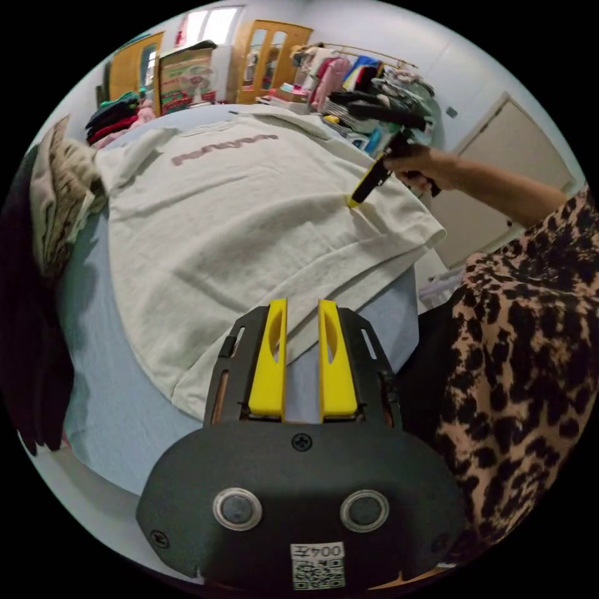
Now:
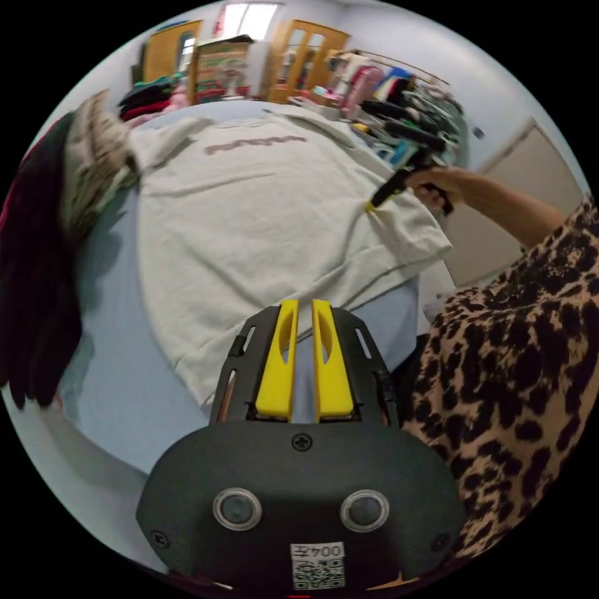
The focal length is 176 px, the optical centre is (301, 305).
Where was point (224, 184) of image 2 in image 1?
[196, 193]
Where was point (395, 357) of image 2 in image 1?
[400, 356]
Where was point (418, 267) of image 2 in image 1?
[412, 257]
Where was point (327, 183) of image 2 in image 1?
[305, 179]
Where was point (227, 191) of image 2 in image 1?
[199, 200]
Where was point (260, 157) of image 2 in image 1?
[231, 160]
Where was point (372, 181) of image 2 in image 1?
[352, 172]
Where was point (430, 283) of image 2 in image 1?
[423, 270]
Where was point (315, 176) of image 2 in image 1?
[291, 173]
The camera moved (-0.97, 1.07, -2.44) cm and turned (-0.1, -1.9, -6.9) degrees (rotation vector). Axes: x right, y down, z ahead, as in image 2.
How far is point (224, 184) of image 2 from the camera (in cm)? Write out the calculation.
Match in image 1: (196, 193)
Lens distortion: too large to triangulate
Depth: about 30.9 cm
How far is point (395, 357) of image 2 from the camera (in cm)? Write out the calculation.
Match in image 1: (400, 356)
Lens distortion: too large to triangulate
Depth: about 31.5 cm
